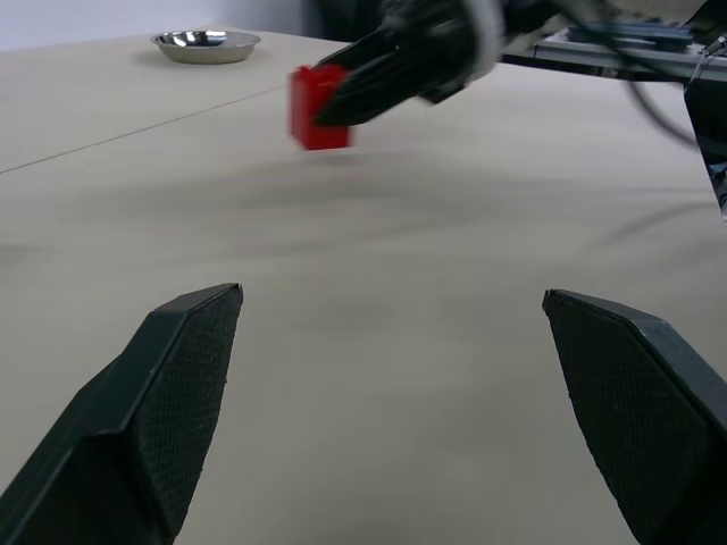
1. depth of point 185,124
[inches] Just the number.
14.8
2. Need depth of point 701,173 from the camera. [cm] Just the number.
33.2
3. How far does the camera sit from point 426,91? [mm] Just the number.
252
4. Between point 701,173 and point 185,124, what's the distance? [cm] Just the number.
40.9
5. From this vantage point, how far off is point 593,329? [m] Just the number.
0.082
